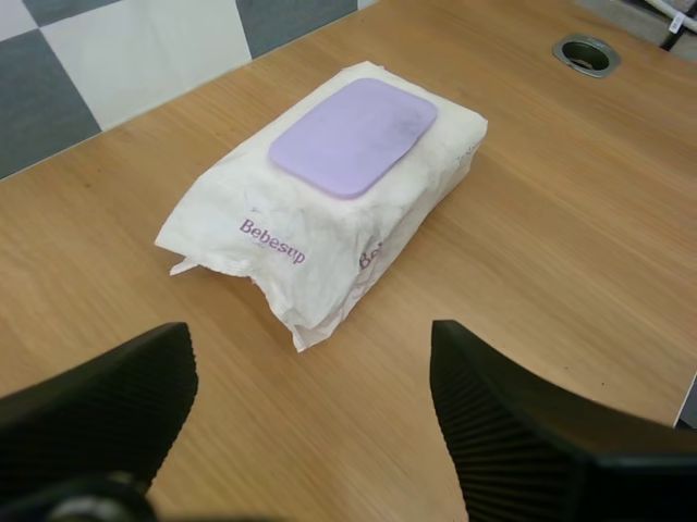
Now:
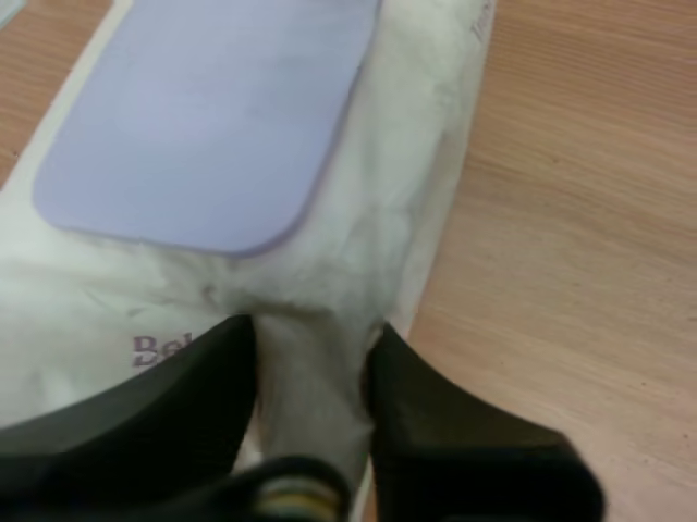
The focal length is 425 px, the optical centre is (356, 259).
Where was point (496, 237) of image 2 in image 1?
[445, 259]
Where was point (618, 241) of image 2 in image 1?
[505, 282]
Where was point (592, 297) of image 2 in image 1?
[482, 301]
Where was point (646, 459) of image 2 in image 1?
hidden
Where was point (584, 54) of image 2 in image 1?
[526, 194]
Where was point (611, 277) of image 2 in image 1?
[495, 296]
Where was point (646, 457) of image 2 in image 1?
hidden
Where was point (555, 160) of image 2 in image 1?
[490, 236]
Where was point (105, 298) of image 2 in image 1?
[283, 199]
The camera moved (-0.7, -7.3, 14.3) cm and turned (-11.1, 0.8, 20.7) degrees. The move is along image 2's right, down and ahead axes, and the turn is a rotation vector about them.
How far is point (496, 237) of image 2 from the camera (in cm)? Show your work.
In image 1: (445, 259)
Lens distortion: small
Without the rotation = (445, 259) rotated by (11.1, -0.8, -20.7) degrees = (420, 146)
Shift in y = 146 - 237 = -91 px
Pixels from centre = 146 - 259 = -113 px
Depth = (focal length × move down - pixels from centre × move ahead) / shift = (425 × (-7.3) - (-113) × 14.3) / (-91) = (-3102.5 - (-1615.9)) / (-91) = -1486.6 / (-91) = 16.3 cm
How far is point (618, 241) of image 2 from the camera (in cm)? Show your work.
In image 1: (505, 282)
Lens distortion: small
Without the rotation = (505, 282) rotated by (11.1, -0.8, -20.7) degrees = (485, 147)
Shift in x = 485 - 618 = -133 px
Pixels from centre = 485 - 356 = 129 px
Depth = (focal length × move right - pixels from centre × move ahead) / shift = (425 × (-0.7) - 129 × 14.3) / (-133) = (-297.5 - 1844.7) / (-133) = -2142.2 / (-133) = 16.1 cm
